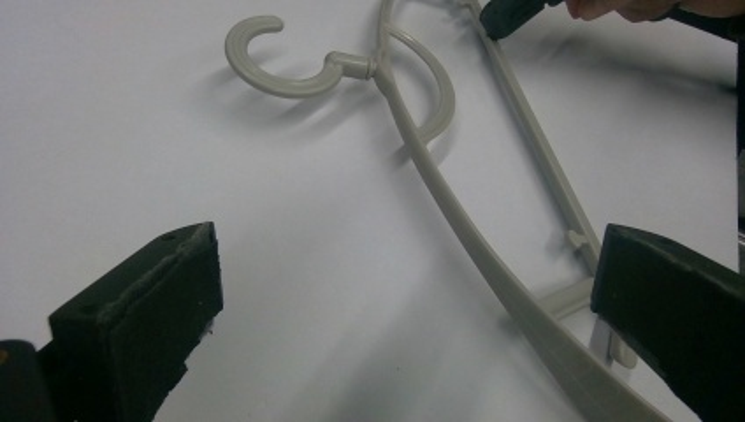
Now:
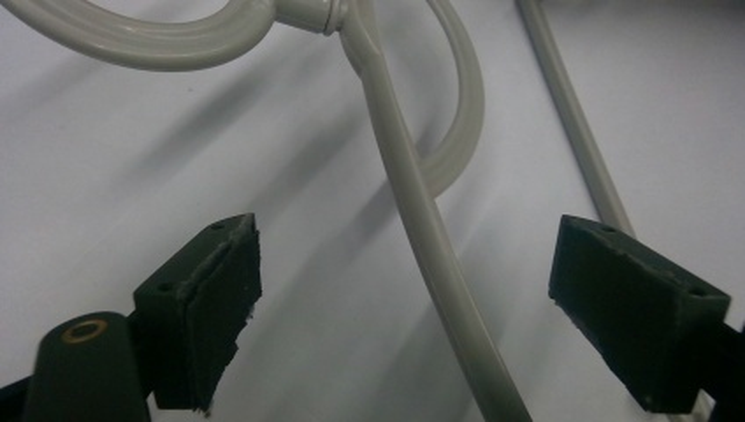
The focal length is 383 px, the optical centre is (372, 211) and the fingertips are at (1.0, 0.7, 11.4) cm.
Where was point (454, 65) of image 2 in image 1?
[437, 84]
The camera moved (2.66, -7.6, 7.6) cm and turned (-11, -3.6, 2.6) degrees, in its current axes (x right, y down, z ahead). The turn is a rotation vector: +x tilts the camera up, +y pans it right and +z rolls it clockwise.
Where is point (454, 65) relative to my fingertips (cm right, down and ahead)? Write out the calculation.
Same point in image 1: (437, 84)
Lens distortion: small
Without the rotation = (437, 84) rotated by (11, 3.6, -2.6) degrees = (461, -11)
Disparity in y = -11 - 65 = -76 px
Pixels from centre = -11 - 211 = -222 px
Depth = (focal length * move down - pixels from centre * move ahead) / disparity = (383 * (-7.6) - (-222) * 7.6) / (-76) = (-2910.8 - (-1687.2)) / (-76) = -1223.6 / (-76) = 16.1 cm
Right of the camera = (x - centre x) * depth / focal length = (454 - 372) * 16.1 / 383 = 3.4 cm
Down from the camera = (y - centre y) * depth / focal length = (65 - 211) * 16.1 / 383 = -6.1 cm
Offset = (right, down, depth) - fingertips = (3.4, -6.1, 16.1) - (1.0, 0.7, 11.4) = (2.4, -6.8, 4.7) cm
Between the fingers? no
